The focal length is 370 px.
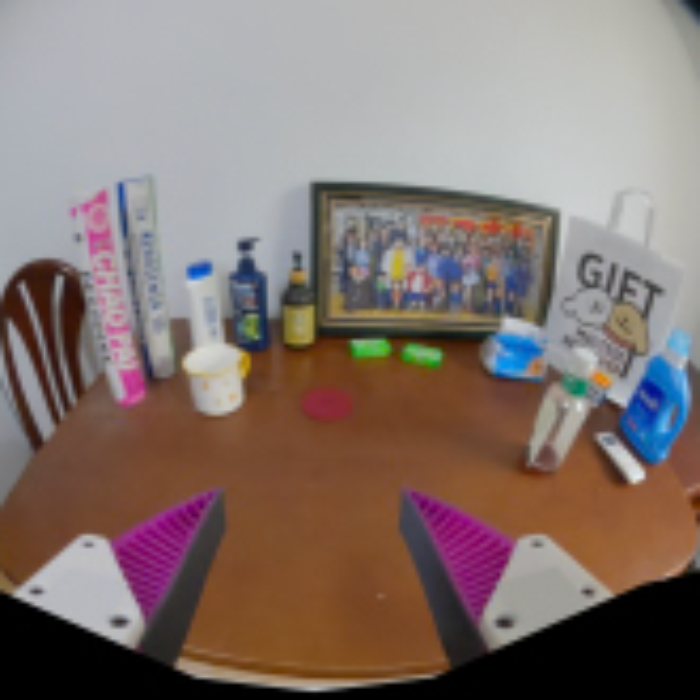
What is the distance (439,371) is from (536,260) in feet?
1.285

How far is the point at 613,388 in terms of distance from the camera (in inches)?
25.39

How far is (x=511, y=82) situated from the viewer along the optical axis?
0.678 meters

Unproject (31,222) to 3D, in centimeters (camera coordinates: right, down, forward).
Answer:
(-90.8, -38.0, 71.8)

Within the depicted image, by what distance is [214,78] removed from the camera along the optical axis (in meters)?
0.645

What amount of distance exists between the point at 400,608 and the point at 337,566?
0.297ft

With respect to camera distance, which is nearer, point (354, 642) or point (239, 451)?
point (354, 642)

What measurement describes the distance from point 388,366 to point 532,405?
304mm

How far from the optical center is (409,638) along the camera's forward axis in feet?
0.953

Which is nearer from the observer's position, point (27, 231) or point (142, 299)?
point (142, 299)

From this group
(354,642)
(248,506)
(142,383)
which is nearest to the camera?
(354,642)

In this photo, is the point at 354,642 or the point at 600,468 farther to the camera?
the point at 600,468

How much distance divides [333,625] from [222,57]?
105.8cm

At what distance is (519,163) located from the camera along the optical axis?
0.788 metres

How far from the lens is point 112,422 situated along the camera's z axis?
1.778 ft

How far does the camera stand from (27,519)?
327 millimetres

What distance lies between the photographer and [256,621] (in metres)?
0.298

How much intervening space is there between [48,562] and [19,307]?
2.533ft

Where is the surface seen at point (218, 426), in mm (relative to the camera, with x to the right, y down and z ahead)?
(-211, 124, 564)

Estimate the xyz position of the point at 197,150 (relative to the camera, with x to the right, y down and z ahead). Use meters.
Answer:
(-0.348, -0.474, 0.727)

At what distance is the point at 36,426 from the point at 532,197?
1.622 m

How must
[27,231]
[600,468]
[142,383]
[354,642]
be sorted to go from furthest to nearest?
[27,231], [142,383], [600,468], [354,642]

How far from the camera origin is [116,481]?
1.423ft
